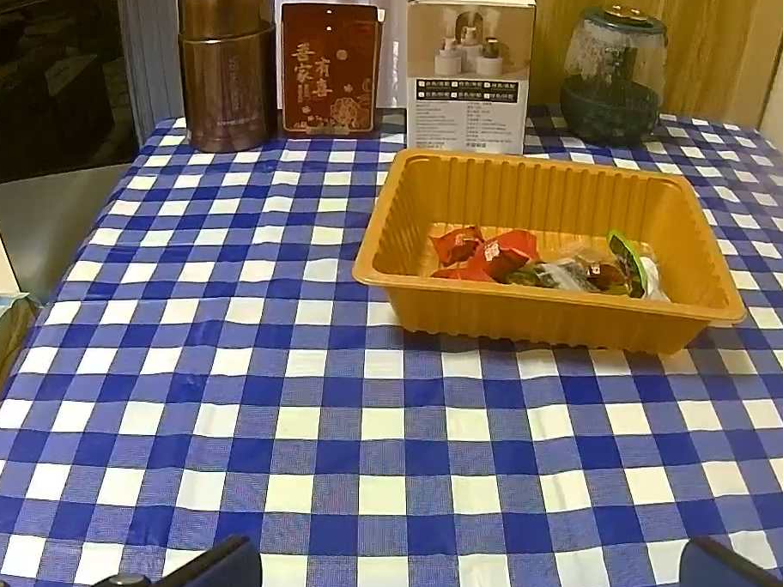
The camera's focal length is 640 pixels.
Point to a white product box, then give the depth in centimetres.
<470, 70>, 62.6 centimetres

Can you see a brown metal canister? Write 1 for yes and 0 for no.
1

Find the table and give the pixel.
<403, 444>

